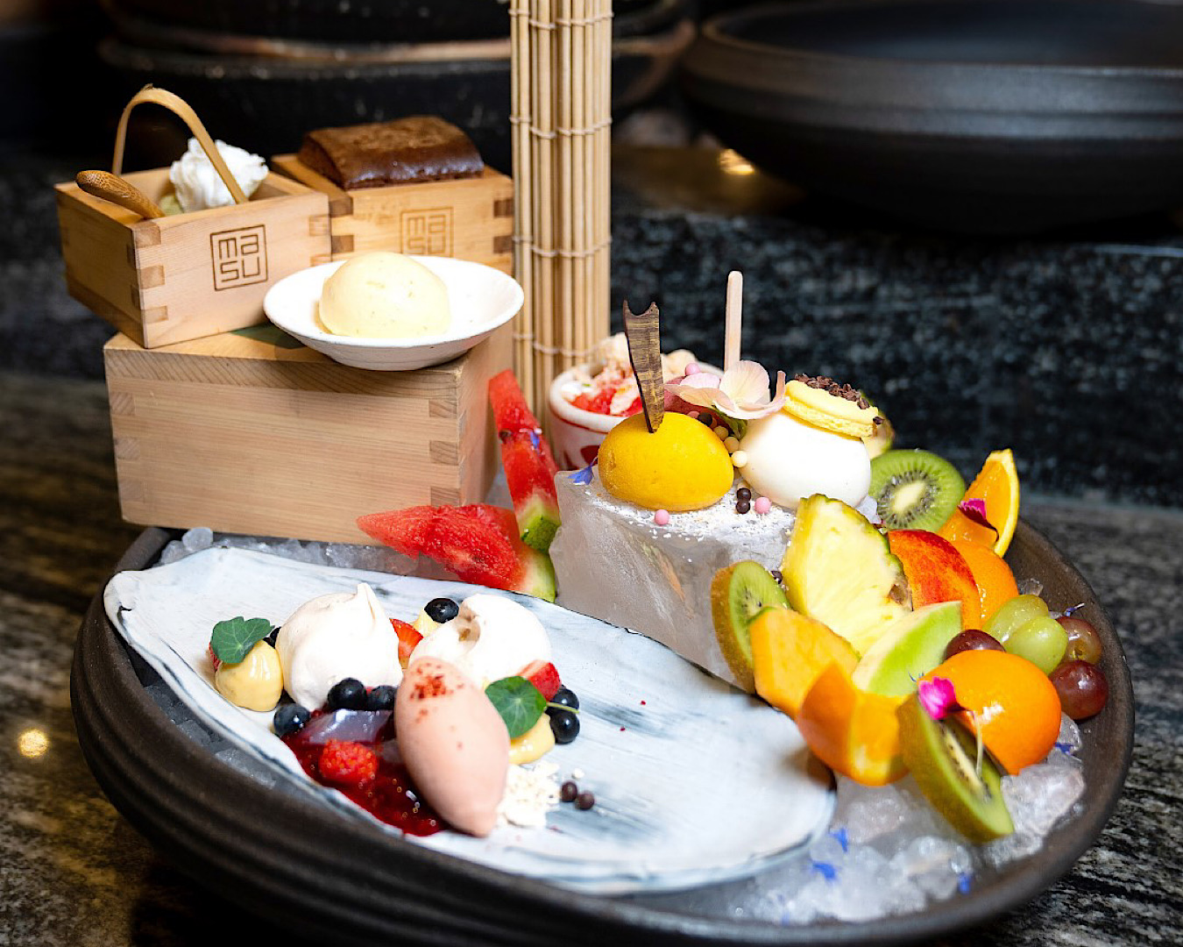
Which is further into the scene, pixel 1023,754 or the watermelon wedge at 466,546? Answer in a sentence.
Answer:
Looking at pixel 1023,754 and the watermelon wedge at 466,546, the one further back is the watermelon wedge at 466,546.
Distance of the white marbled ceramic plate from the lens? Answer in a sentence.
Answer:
The range from the camera to the white marbled ceramic plate is 70.3 cm.
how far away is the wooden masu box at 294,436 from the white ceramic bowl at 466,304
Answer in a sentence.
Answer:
The distance separating the white ceramic bowl at 466,304 and the wooden masu box at 294,436 is roughly 9.1 cm.
